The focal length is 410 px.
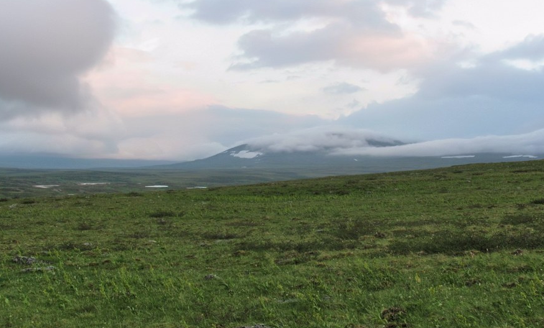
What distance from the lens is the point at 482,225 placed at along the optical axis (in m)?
27.5

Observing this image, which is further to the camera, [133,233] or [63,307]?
[133,233]

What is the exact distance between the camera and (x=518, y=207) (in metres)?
33.6

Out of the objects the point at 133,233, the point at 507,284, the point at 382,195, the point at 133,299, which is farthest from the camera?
the point at 382,195

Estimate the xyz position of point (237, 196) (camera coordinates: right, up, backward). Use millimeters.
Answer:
(-5064, -4910, -61859)

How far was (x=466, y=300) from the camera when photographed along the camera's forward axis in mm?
13882

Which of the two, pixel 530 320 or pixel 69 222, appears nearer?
pixel 530 320

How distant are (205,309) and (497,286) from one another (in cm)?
1114

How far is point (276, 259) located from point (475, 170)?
5889 centimetres

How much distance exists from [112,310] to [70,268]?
897 cm

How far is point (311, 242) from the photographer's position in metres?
27.3

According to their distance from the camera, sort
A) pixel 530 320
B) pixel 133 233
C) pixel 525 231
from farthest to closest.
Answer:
pixel 133 233 > pixel 525 231 > pixel 530 320

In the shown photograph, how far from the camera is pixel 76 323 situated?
51.2 feet

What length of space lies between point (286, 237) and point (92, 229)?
19.1 m

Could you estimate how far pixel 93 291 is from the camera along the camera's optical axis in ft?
63.9

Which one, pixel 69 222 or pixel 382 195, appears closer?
pixel 69 222

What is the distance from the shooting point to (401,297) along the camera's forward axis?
15.1m

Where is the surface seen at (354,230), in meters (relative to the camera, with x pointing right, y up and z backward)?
(6.20, -4.99, -30.47)

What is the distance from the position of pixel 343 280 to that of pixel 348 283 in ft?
1.68

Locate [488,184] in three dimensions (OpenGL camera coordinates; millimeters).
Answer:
(28552, -2794, -52070)

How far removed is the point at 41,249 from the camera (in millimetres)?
29614

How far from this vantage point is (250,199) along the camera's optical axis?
58.2m

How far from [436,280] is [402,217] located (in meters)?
18.1
